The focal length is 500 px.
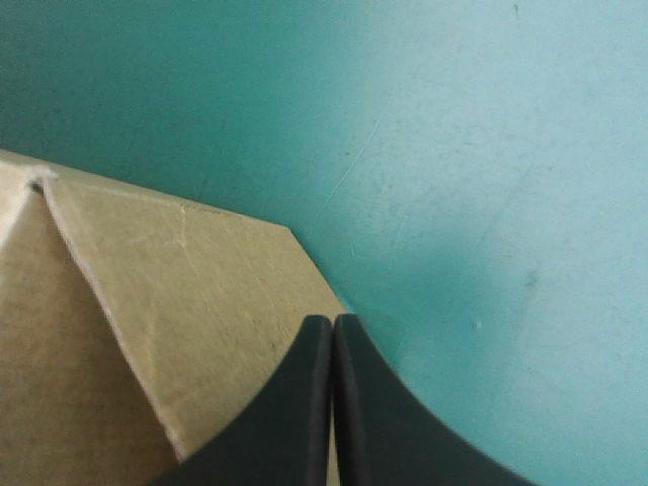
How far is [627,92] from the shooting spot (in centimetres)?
25.2

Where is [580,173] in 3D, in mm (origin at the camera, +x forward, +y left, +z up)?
(255, -130, 23)

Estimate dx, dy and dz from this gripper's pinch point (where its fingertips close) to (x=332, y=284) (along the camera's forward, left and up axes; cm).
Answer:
(16.1, -0.4, -0.4)

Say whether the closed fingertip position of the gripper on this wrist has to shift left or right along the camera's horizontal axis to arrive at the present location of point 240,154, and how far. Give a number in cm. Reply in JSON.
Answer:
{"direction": "left", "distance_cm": 5.0}

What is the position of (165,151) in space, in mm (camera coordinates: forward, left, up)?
(309, 97, 42)

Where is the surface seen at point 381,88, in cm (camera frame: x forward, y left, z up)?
(27.8, -3.2, 7.3)

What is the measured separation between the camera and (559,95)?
0.847ft

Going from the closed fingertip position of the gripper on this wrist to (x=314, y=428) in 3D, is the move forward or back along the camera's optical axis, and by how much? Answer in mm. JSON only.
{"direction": "back", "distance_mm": 49}

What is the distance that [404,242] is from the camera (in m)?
0.274

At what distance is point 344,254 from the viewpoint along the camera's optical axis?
0.281 m

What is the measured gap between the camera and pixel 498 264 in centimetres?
26.3

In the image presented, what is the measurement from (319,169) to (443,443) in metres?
0.225

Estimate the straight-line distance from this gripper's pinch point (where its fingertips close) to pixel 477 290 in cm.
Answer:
16.4

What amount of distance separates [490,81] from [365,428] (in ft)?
0.767

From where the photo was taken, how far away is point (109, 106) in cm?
31.9

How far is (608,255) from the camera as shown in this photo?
0.826 ft

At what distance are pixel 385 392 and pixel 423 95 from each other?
217mm

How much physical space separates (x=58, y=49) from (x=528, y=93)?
0.955 ft

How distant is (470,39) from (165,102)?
182 millimetres

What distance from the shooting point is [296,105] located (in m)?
0.289

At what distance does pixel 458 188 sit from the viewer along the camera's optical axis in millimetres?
268

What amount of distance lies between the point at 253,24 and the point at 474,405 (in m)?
0.246
